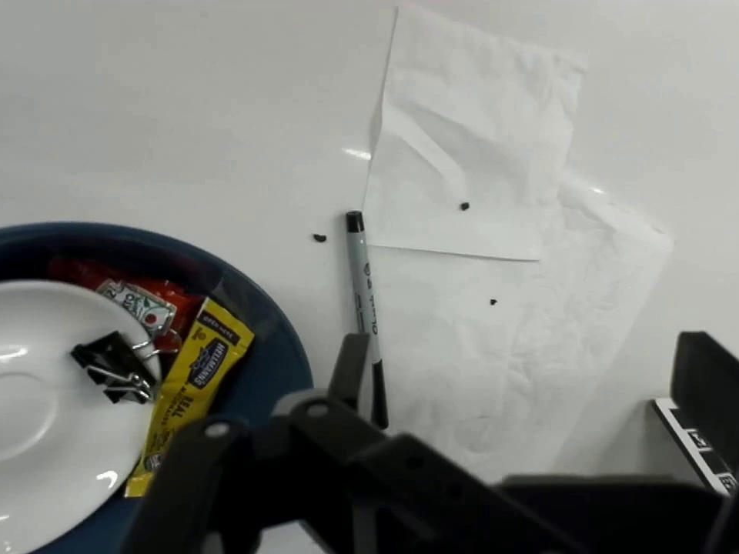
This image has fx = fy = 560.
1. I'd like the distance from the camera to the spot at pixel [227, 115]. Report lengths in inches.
10.5 in.
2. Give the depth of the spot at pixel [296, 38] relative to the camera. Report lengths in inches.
10.5 in.
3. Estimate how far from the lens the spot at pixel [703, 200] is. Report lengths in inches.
16.4 in.
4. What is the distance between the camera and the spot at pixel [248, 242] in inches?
11.5 in.
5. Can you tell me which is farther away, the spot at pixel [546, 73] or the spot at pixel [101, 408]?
The spot at pixel [546, 73].
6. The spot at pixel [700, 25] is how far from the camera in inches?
14.0 in.
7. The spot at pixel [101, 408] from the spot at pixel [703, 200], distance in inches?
16.7 in.
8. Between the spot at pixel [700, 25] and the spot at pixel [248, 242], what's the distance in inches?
12.7 in.
